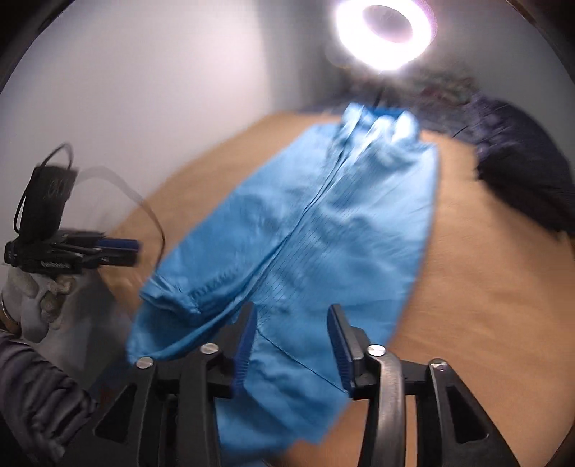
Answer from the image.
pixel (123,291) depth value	0.315m
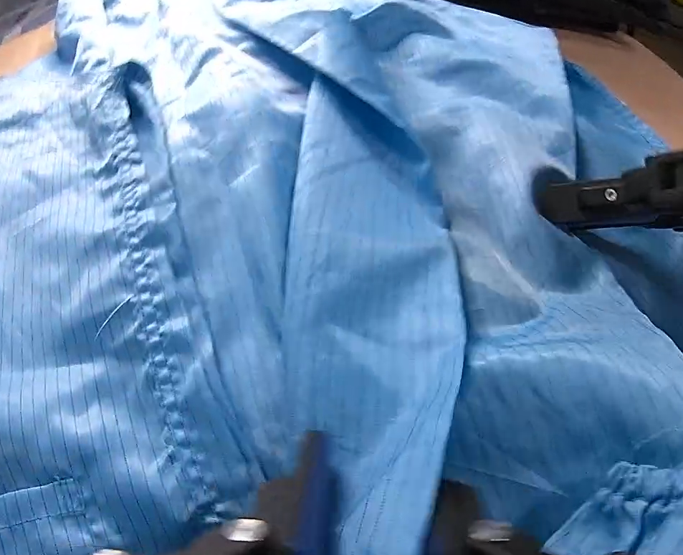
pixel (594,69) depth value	0.348m
